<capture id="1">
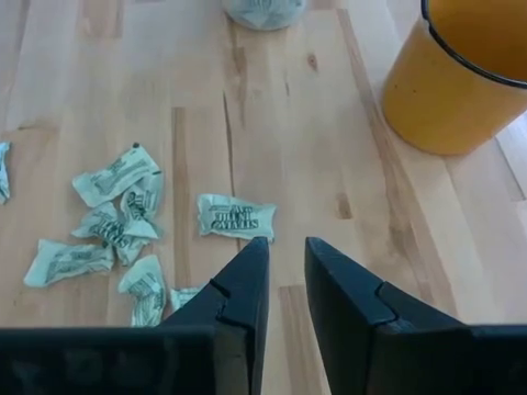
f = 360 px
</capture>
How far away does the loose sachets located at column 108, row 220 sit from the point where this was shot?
Looks like 0.243 metres.
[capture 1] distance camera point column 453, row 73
0.222 metres or so.
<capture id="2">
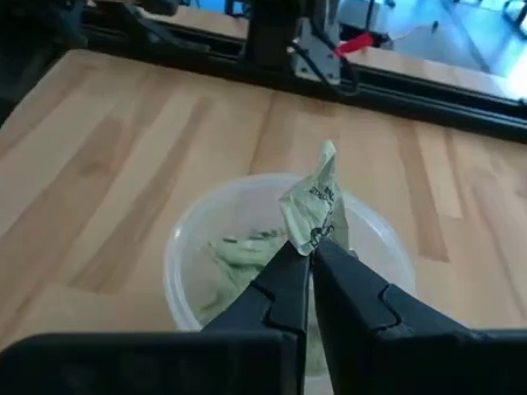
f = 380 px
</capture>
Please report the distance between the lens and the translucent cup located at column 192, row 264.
Depth: 0.162 metres.
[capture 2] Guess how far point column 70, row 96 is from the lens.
Roughly 0.364 metres.
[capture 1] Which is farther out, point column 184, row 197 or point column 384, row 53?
Farther: point column 384, row 53
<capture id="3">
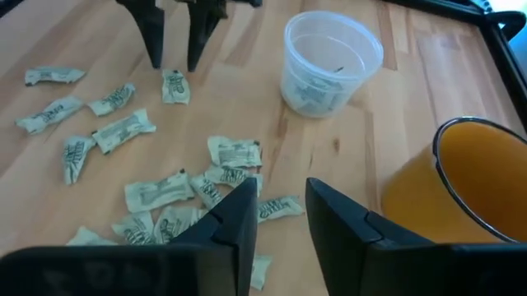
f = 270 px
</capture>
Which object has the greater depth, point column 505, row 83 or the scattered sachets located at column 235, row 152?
Point column 505, row 83 sits farther back.
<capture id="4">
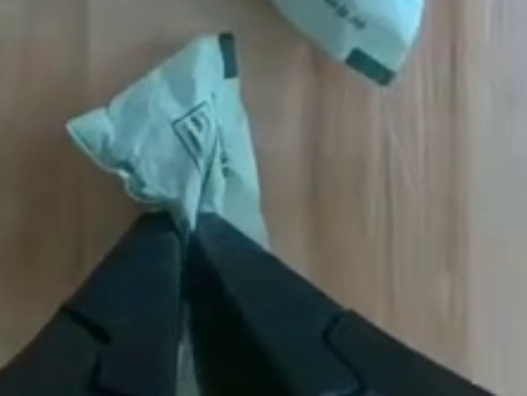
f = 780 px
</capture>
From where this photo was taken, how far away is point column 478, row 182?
Roughly 0.125 metres.
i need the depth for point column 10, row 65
Its depth is about 0.103 metres.
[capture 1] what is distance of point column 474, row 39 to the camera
Somewhere near 0.285 metres.
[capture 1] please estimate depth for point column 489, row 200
It's 0.282 metres away.
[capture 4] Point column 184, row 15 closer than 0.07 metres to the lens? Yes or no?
No
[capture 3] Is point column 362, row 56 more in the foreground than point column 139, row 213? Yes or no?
No
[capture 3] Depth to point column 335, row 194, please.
The depth is 0.087 metres.
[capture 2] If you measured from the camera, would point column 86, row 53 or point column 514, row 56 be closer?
Going with point column 86, row 53.
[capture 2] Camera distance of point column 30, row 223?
It's roughly 0.257 metres from the lens.
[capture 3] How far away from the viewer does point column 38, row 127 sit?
Looks like 0.256 metres.
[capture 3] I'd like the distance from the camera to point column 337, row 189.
Its depth is about 0.284 metres.
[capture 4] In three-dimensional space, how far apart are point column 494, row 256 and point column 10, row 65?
Straight line: 0.078 metres.
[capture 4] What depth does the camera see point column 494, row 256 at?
0.128 metres from the camera.
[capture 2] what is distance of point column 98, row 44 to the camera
Approximately 0.426 metres.
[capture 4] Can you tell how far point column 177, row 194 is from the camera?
Looks like 0.100 metres.
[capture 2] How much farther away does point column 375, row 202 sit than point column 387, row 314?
0.257 metres.
